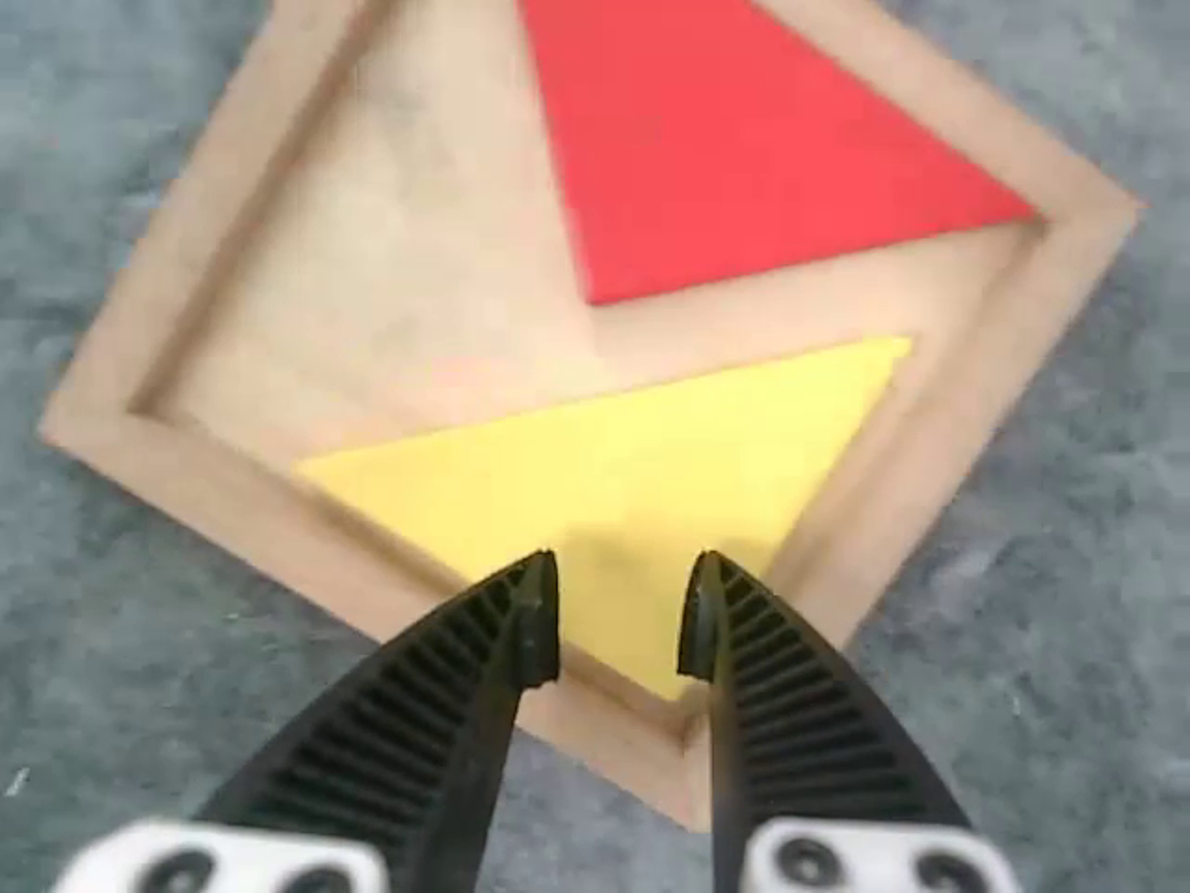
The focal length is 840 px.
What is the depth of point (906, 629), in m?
0.142
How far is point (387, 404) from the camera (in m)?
0.136
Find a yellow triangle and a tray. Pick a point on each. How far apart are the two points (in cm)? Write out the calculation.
Yellow triangle: at (633, 466), depth ≈ 13.6 cm
Tray: at (168, 466), depth ≈ 13.5 cm
Difference across the image ≈ 7.4 cm
Depth difference = 13.6 - 13.5 = 0.1 cm
Distance = √(difference across the image² + depth difference²) = √(7.4² + 0.1²) = 7.4 cm
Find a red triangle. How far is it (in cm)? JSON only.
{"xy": [746, 149], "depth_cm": 12.9}
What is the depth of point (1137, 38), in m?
0.134
